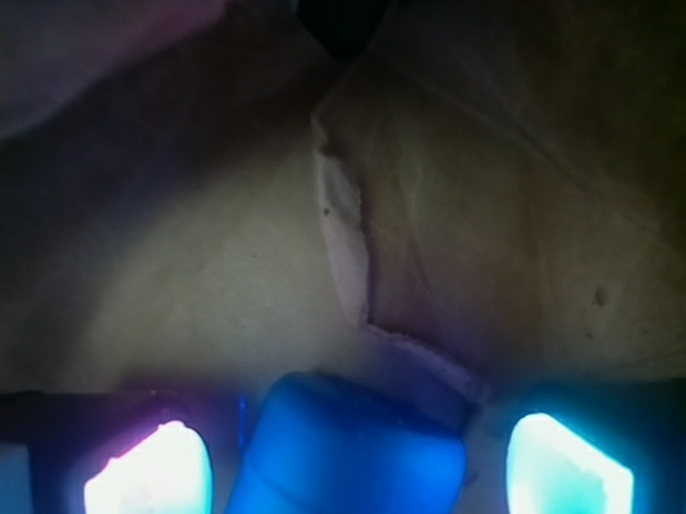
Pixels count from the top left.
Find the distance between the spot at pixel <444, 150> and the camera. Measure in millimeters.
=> 89 millimeters.
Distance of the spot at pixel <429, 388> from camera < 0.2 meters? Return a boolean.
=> True
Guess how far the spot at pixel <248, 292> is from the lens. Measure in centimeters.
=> 8.7 centimeters.
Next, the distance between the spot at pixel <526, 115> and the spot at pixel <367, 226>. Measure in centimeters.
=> 4.0 centimeters.
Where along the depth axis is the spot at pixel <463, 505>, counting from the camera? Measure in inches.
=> 3.2 inches.
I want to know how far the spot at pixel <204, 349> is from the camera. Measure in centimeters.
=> 8.5 centimeters.
